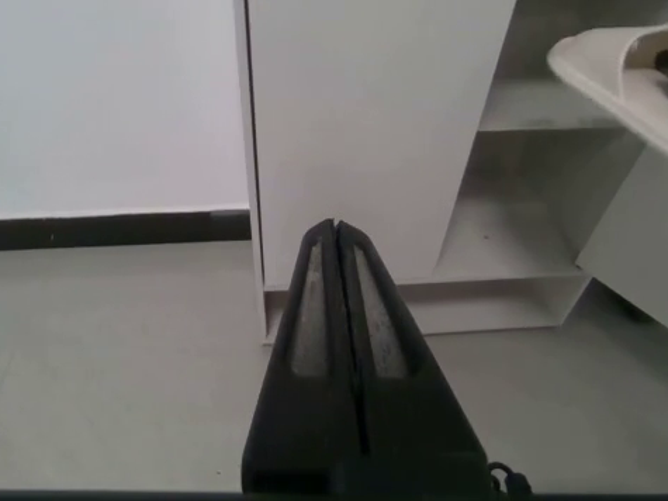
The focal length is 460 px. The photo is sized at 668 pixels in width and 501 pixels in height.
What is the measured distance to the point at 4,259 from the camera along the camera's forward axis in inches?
27.28

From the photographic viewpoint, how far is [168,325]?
0.639m

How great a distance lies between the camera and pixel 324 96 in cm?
39.4

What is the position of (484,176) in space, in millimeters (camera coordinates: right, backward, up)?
(233, -736, 116)

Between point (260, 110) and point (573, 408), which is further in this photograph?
point (573, 408)

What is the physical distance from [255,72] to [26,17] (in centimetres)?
36.3

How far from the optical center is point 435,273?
22.94 inches

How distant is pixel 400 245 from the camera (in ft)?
1.738

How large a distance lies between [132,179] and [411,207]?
1.406ft

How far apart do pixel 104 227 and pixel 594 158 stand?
70.4cm

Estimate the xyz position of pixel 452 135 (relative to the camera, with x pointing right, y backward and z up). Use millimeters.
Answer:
(110, -444, 109)

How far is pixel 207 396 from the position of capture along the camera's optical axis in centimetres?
57.3

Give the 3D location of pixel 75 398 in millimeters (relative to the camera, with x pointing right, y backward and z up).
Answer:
(-332, -553, -190)

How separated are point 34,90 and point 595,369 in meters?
0.852

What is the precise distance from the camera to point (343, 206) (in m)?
0.477

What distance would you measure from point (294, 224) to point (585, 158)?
1.300 feet

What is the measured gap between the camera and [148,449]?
51.9 centimetres

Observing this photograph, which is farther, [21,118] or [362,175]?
[21,118]

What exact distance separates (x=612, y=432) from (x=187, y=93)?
70.6cm

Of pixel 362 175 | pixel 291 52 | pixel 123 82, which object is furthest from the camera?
pixel 123 82

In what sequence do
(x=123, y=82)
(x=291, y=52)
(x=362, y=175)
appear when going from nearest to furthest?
(x=291, y=52)
(x=362, y=175)
(x=123, y=82)

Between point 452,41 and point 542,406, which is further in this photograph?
point 542,406

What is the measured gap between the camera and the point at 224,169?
685 mm
